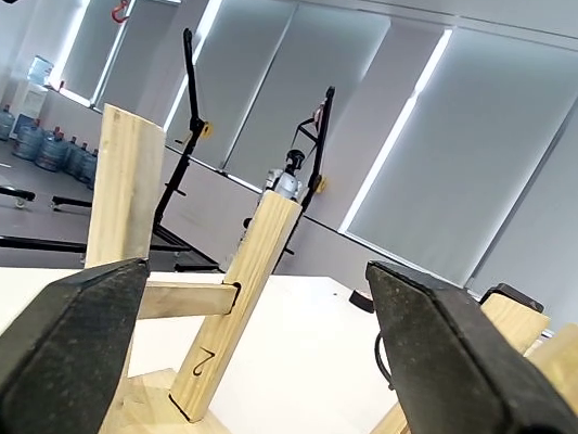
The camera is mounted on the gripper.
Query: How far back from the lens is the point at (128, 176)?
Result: 0.119 m
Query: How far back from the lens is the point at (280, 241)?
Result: 0.202 m
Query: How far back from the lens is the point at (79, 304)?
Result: 0.063 m
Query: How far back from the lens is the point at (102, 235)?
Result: 0.121 m
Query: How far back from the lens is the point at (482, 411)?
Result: 0.053 m
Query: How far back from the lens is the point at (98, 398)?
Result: 0.066 m
